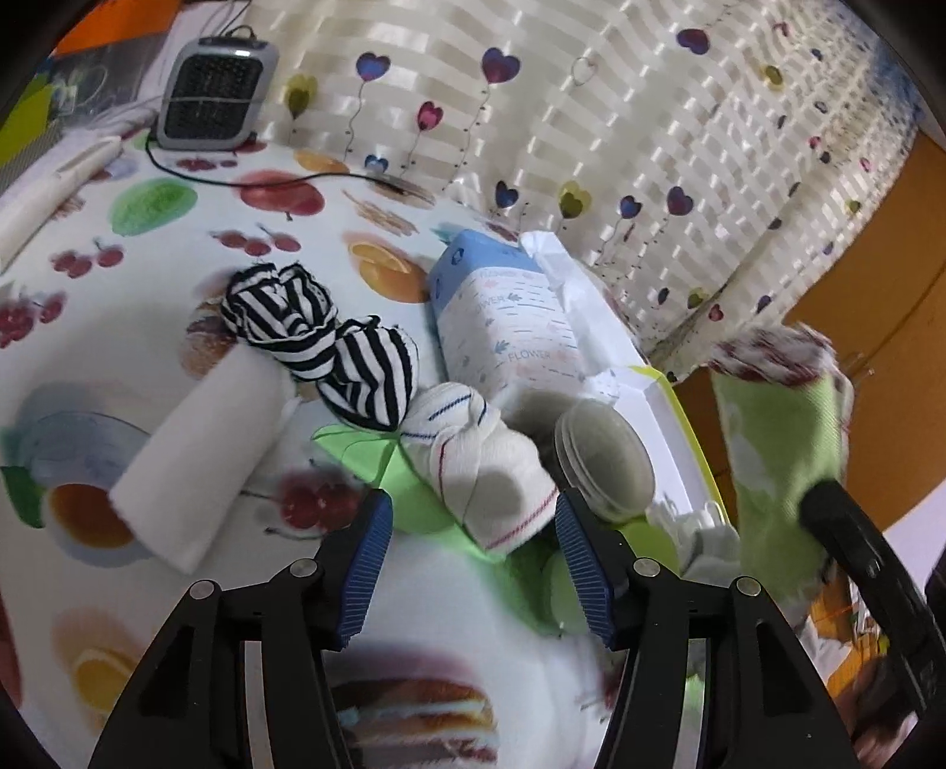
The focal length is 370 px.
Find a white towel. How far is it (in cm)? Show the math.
Position in the image: (484, 468)
Endpoints: (422, 393), (537, 531)
Size in the image = √((537 − 422)² + (531 − 393)²) = 180 px
Physical size ≈ 7.6 cm
Distance = focal length × physical size / size in the image = 370 × 7.6 / 180 = 15.6 cm
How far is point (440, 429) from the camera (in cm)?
15.0
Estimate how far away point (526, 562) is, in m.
0.184
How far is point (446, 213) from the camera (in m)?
0.396
